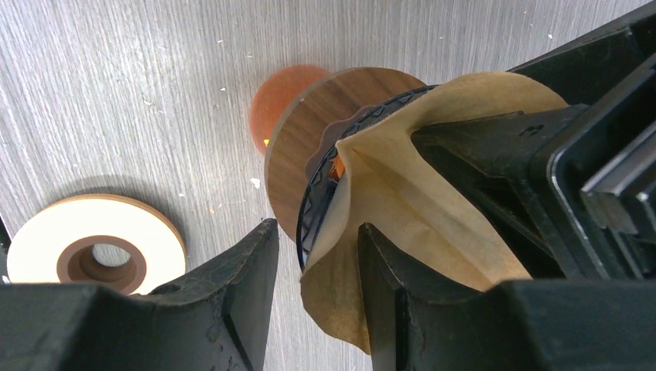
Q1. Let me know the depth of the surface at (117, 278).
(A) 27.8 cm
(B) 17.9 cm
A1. A

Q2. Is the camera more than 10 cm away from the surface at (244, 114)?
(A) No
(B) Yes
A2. B

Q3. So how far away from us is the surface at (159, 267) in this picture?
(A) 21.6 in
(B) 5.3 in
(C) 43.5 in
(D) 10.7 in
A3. D

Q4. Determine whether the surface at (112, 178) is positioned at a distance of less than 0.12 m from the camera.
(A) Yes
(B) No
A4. B

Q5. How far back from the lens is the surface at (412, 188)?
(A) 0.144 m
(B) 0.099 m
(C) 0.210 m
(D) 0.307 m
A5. A

